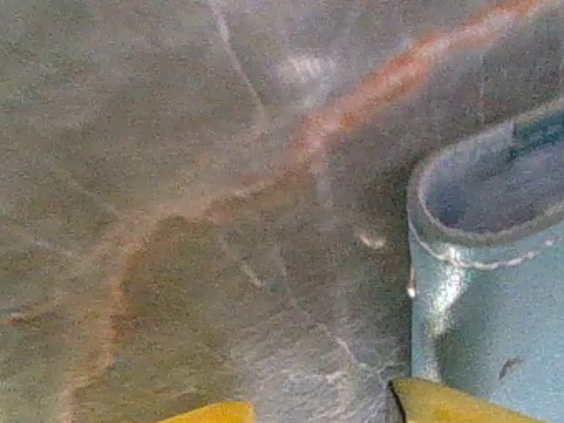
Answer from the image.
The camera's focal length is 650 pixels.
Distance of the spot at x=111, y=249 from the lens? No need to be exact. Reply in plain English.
I'd say 74mm.
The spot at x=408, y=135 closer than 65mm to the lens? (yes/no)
No
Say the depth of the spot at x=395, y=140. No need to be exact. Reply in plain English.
About 82mm from the camera.
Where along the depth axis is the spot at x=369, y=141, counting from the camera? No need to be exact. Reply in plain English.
Roughly 81mm from the viewpoint.
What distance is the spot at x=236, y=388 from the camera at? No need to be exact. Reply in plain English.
97mm from the camera.
